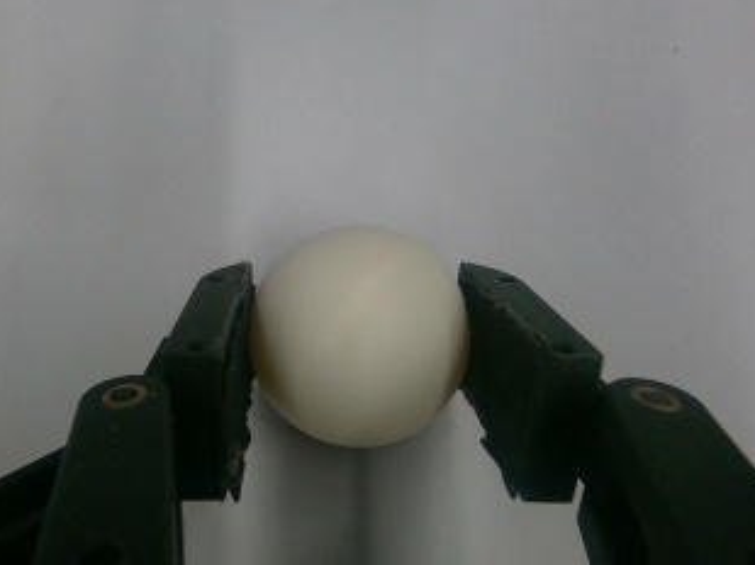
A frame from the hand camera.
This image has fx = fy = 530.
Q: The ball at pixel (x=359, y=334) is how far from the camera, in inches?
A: around 2.9in
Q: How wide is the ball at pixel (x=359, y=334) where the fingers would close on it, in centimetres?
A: around 3.3cm
